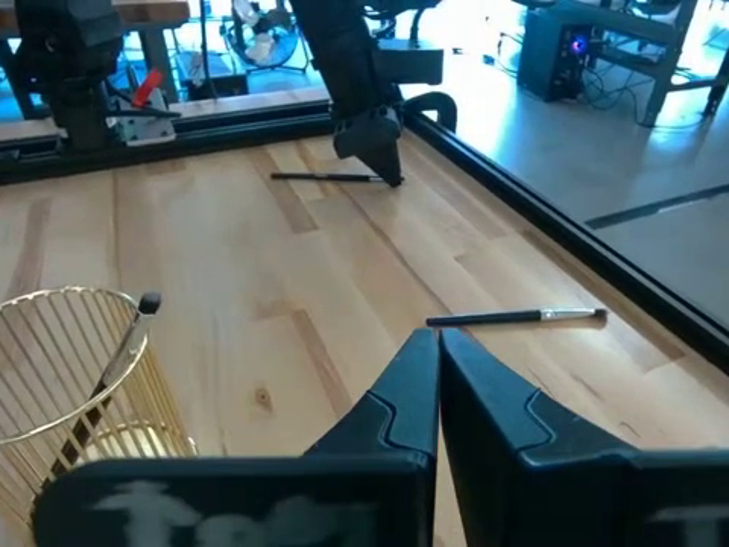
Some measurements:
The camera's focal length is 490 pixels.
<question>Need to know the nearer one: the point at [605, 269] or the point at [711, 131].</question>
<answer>The point at [605, 269]</answer>
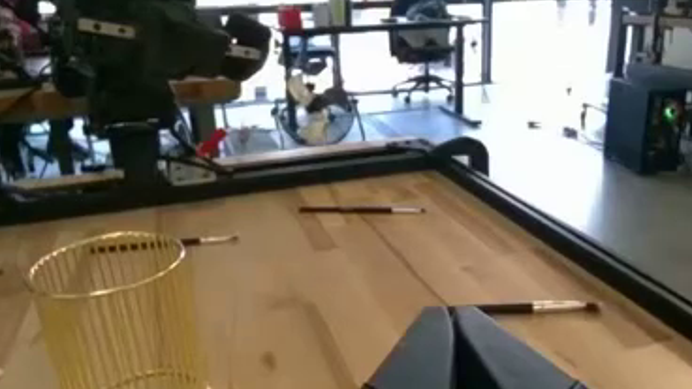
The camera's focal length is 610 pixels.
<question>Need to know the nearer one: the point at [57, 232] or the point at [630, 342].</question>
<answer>The point at [630, 342]</answer>
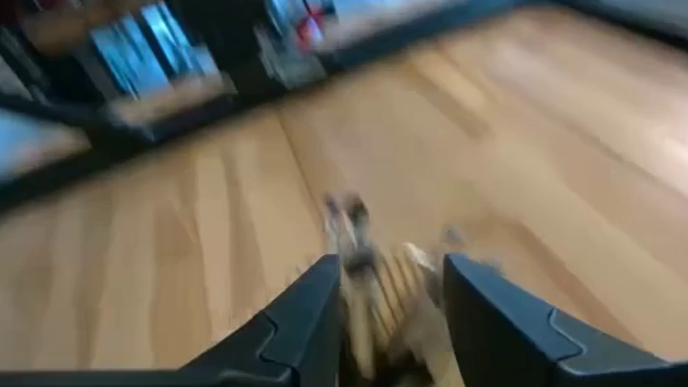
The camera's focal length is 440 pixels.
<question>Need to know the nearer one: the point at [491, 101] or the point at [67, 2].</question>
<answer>The point at [491, 101]</answer>
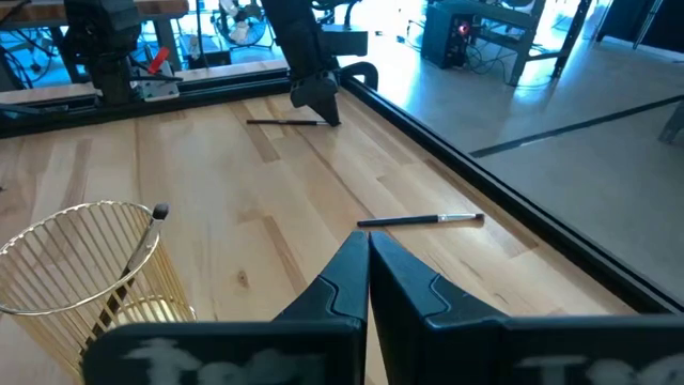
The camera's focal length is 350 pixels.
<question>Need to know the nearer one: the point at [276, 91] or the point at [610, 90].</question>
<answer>The point at [276, 91]</answer>
